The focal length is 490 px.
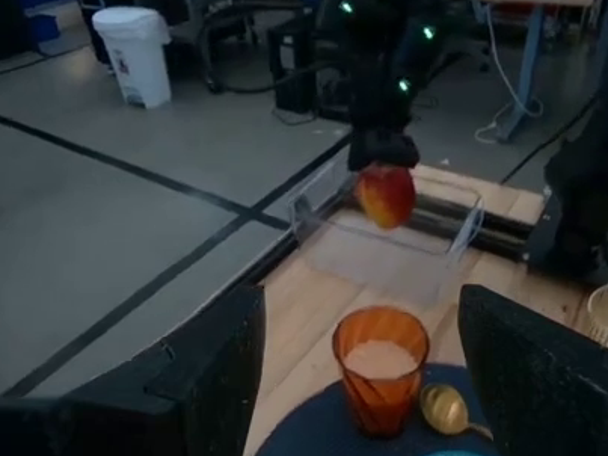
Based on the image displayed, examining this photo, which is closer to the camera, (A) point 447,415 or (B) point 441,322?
(A) point 447,415

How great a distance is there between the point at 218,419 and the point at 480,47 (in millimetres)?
4059

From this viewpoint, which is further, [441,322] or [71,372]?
[71,372]

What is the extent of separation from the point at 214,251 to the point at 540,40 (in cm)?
211.9

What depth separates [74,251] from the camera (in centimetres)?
229.3

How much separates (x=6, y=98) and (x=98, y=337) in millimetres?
3116

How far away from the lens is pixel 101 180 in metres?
2.82

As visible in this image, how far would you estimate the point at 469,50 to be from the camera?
3673 mm

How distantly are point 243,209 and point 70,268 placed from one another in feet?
2.68

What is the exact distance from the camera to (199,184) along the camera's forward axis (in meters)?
2.67

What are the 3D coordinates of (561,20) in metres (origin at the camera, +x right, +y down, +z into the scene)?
(2.187, -1.760, 4.001)

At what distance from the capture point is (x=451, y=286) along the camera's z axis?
0.66 m

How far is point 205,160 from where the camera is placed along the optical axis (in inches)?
114.07

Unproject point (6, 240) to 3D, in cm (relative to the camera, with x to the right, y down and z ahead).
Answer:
(-143.3, 6.2, 241.3)

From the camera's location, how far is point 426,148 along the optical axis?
2733mm

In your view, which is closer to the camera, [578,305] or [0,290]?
[578,305]

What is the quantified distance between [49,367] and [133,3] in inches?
115.78

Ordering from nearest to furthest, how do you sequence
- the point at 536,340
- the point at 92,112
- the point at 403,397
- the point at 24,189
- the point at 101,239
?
the point at 536,340, the point at 403,397, the point at 101,239, the point at 24,189, the point at 92,112

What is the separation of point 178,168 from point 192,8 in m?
1.39

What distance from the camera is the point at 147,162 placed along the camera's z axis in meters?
2.94

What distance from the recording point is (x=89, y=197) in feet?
8.78

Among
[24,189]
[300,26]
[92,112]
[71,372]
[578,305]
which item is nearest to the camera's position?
[578,305]

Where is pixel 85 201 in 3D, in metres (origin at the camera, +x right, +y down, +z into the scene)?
(-1.162, -0.141, 2.650)
